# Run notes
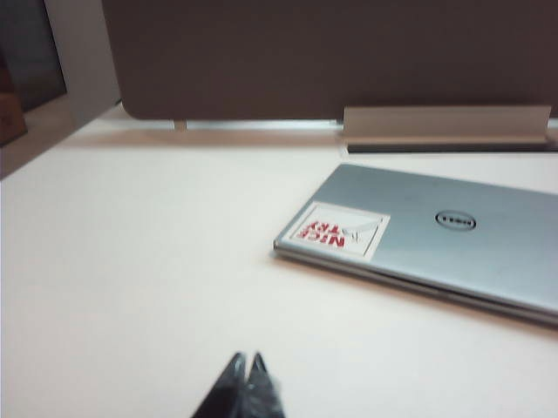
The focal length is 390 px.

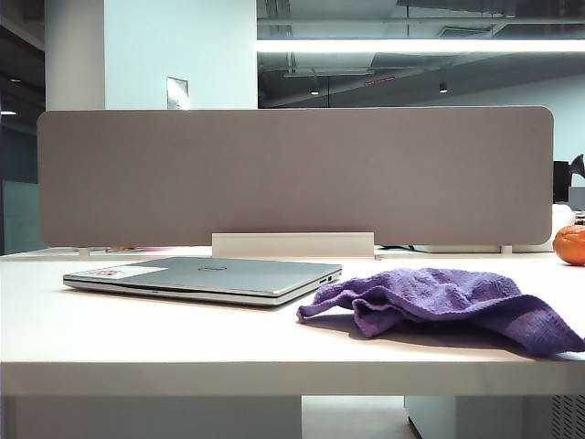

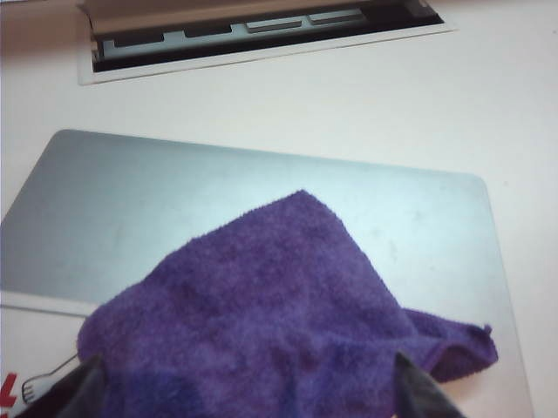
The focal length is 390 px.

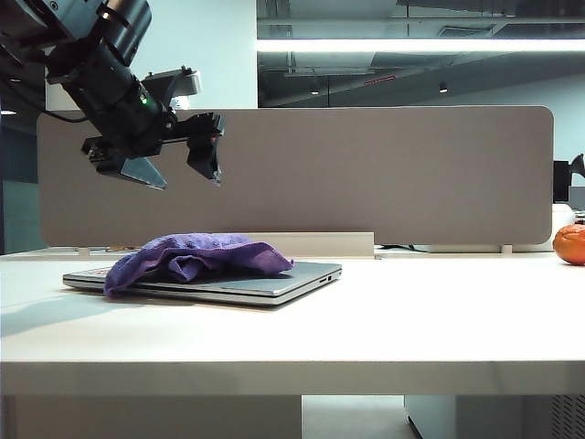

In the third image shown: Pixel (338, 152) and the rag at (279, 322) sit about 192 mm from each other.
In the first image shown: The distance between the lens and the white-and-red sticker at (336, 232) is 410 mm.
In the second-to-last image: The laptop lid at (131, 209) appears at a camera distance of 269 mm.
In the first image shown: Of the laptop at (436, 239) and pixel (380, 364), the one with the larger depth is the laptop at (436, 239).
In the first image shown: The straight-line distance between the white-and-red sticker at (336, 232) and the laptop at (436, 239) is 99 mm.
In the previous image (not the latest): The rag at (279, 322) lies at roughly 181 mm from the camera.
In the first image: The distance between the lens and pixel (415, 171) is 607 mm.
